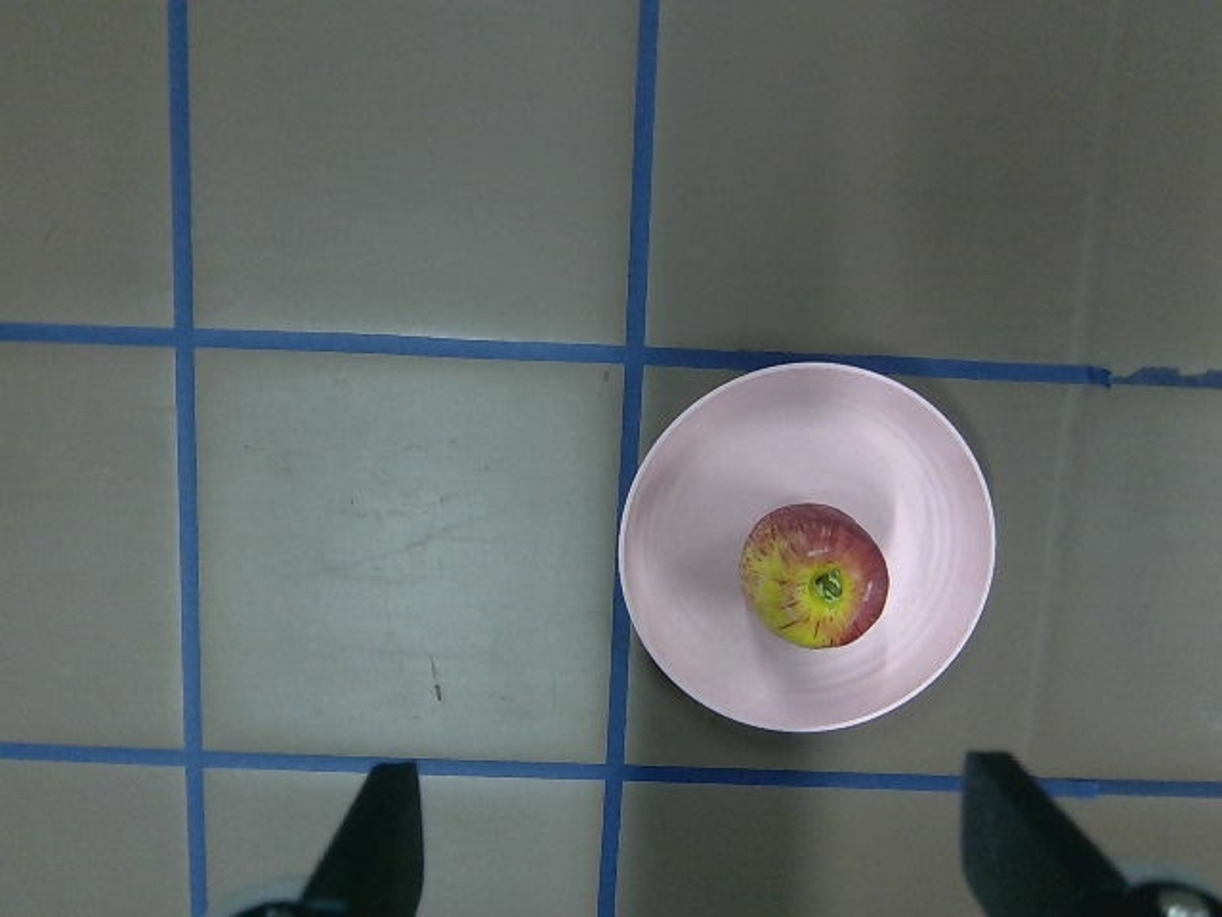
**Between saying the apple is on the photo's right and saying it is on the photo's left, which is accurate, the second or the first?**
the first

**Assuming grippers parked at each side edge of the image and the closer one picks things up, will the right gripper pick up the apple?**
yes

